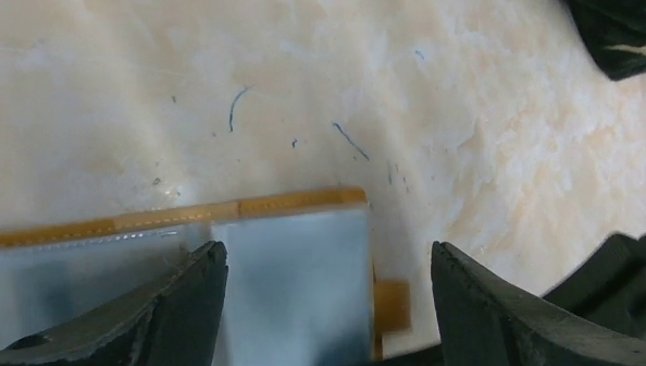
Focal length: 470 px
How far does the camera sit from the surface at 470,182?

25.2 cm.

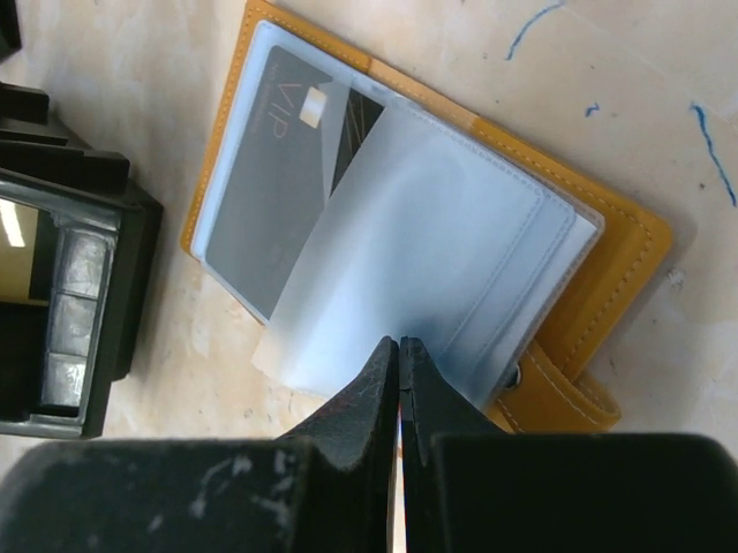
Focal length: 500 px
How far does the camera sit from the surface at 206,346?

22.8 cm.

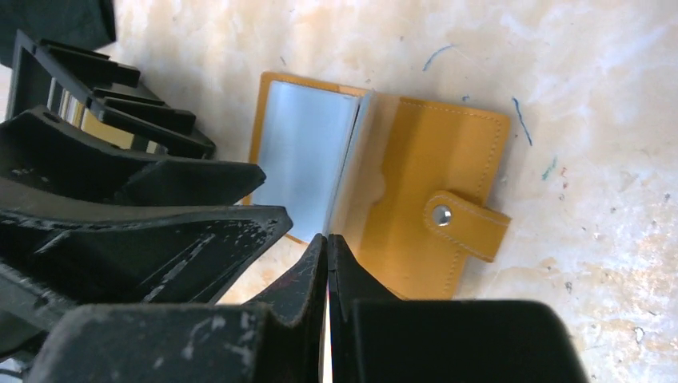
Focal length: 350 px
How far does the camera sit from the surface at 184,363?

3.0 cm.

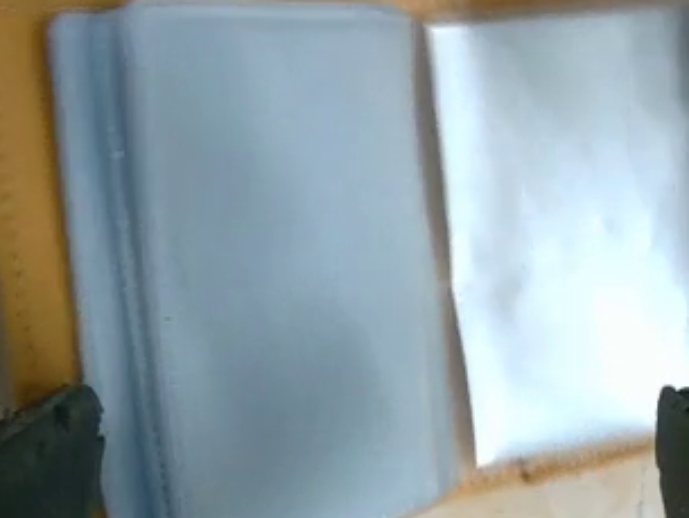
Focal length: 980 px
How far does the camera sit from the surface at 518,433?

20.0 cm.

